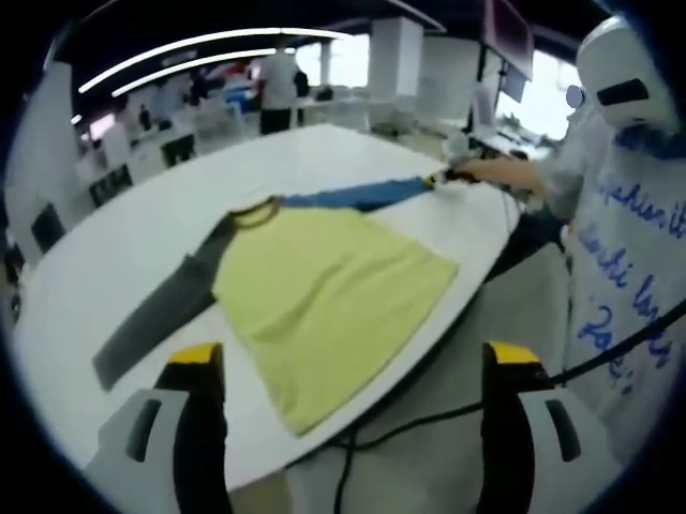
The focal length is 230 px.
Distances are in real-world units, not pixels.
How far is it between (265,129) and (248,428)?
2.21 m

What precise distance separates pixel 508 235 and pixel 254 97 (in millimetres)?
2593

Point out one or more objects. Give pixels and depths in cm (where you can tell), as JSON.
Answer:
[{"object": "shirt", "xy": [322, 301], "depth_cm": 33.4}, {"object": "black cable", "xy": [429, 419]}]

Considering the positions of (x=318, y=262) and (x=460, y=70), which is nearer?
(x=318, y=262)

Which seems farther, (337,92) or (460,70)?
(460,70)

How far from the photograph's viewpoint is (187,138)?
59.96 inches

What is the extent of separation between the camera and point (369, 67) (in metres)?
3.47

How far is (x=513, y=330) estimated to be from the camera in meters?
0.23

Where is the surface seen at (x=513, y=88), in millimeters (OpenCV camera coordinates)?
(1298, -1317, 1114)

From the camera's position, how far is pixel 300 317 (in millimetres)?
309

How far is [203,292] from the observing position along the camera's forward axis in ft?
1.04

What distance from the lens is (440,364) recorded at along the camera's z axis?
11.21 inches

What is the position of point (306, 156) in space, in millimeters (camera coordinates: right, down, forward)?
(-174, -355, 788)

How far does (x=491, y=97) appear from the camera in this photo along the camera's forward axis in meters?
0.77

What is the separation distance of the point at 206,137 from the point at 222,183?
1.38 m

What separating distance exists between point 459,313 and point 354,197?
367 millimetres

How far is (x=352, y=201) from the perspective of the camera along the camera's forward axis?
53.8cm

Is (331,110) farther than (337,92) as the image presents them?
No
